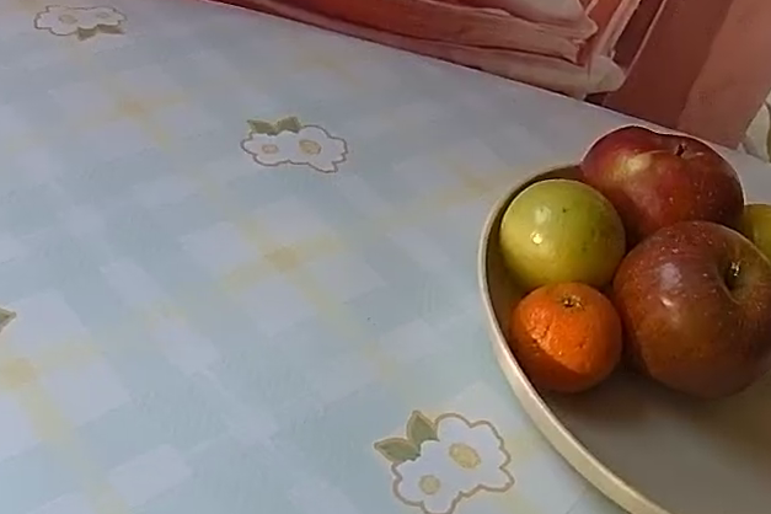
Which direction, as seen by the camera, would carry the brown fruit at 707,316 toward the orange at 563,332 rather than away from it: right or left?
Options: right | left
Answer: left
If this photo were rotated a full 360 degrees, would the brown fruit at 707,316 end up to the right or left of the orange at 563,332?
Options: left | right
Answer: right
